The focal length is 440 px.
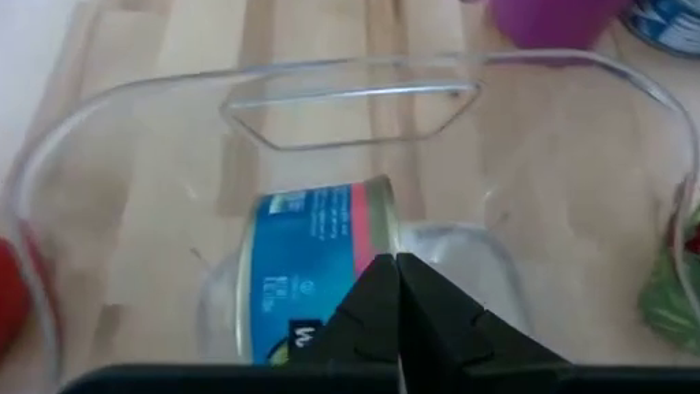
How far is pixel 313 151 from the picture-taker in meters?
0.229

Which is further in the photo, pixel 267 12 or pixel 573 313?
pixel 267 12

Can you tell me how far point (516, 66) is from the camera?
0.256m

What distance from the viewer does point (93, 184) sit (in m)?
0.217

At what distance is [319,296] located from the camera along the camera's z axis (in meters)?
0.112

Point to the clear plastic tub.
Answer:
(120, 127)

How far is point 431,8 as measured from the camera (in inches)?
10.73

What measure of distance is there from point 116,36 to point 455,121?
0.201m

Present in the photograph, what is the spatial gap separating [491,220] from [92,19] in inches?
10.03

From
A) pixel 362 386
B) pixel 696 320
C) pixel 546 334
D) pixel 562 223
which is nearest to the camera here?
pixel 362 386

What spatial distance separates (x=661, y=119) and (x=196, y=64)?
0.263m

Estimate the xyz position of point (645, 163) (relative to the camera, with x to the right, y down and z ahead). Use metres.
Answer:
(0.158, -0.018, 0.231)

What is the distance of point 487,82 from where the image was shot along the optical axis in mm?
250

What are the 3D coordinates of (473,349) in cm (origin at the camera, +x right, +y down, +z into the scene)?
(1.7, 2.1, 6.2)

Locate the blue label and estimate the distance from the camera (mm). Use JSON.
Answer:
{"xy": [319, 255], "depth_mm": 117}

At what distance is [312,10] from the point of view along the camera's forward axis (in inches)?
10.59

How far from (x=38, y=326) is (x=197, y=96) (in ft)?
0.430

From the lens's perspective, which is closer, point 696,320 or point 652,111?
point 696,320

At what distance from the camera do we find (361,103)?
0.242 meters
